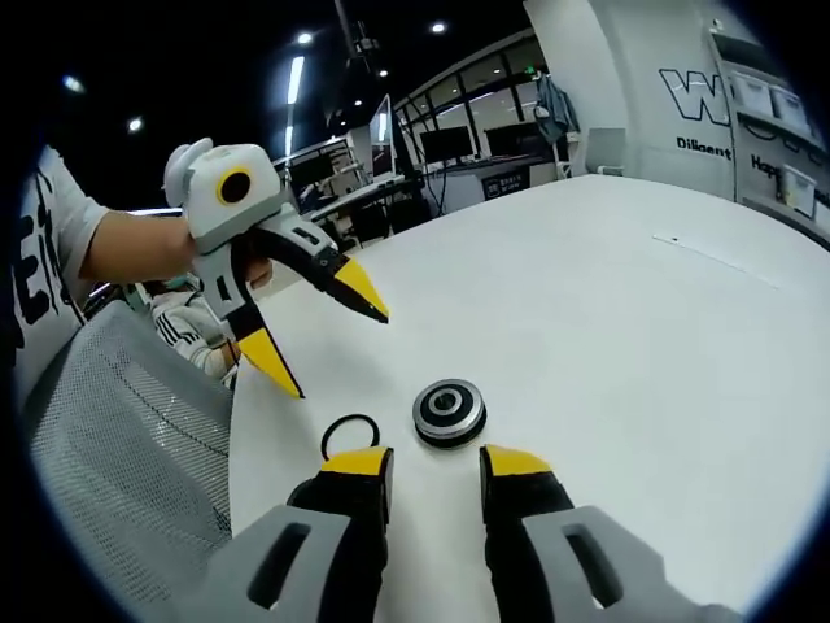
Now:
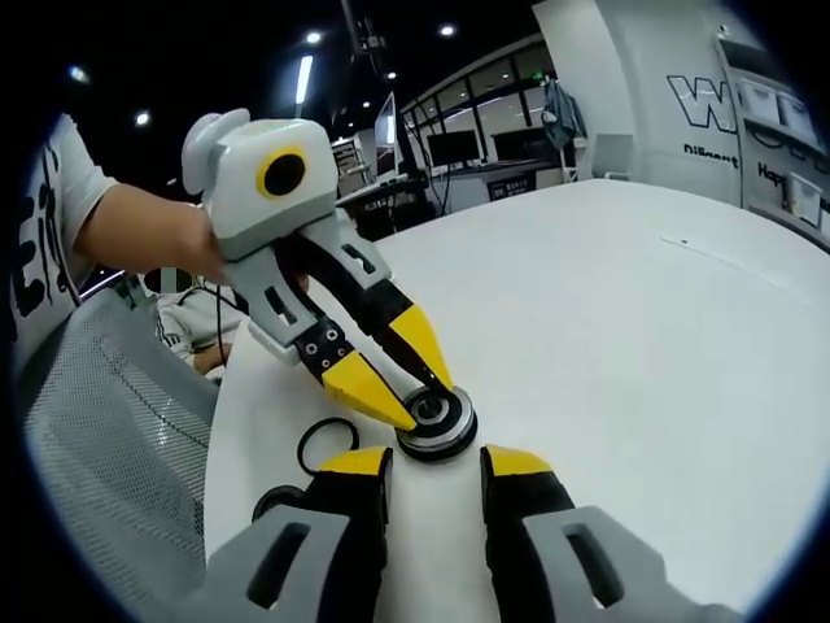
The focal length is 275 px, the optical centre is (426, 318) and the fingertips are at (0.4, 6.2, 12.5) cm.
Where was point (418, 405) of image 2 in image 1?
[434, 398]
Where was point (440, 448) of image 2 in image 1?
[454, 436]
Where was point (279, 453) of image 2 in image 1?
[303, 449]
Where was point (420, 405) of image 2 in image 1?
[436, 398]
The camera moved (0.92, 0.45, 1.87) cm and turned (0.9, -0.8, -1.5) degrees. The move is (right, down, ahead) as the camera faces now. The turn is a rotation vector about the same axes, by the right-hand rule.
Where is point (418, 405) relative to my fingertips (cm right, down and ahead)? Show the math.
Same point in image 1: (434, 398)
Lens distortion: small
With the camera's turn undone = (434, 398) rotated by (-0.9, 0.8, 1.5) degrees = (436, 403)
Shift in x = 436 - 418 = 18 px
Pixels from centre = 436 - 426 = 10 px
Depth = (focal length × move right - pixels from centre × move ahead) / shift = (275 × 0.92 - 10 × 1.87) / 18 = (253 - 18.7) / 18 = 234.3 / 18 = 13.0 cm
Right of the camera ≈ -0.4 cm
Down from the camera ≈ 4.3 cm
From the fingertips = (right, down, depth) - fingertips = (-0.4, 4.3, 13.0) - (0.4, 6.2, 12.5) = (-0.8, -1.9, 0.5) cm
Is that point where the fingertips would close? no
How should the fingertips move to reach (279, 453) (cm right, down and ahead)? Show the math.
Same point in image 1: (303, 449)
Lens distortion: too large to triangulate
Depth by eye ≈ 14.6 cm
Right of the camera ≈ -9.7 cm
Down from the camera ≈ 8.9 cm
From the fingertips = (right, down, depth) - fingertips = (-9.7, 8.9, 14.6) - (0.4, 6.2, 12.5) = (-10.1, 2.7, 2.1) cm
Is that point where the fingertips would close? no
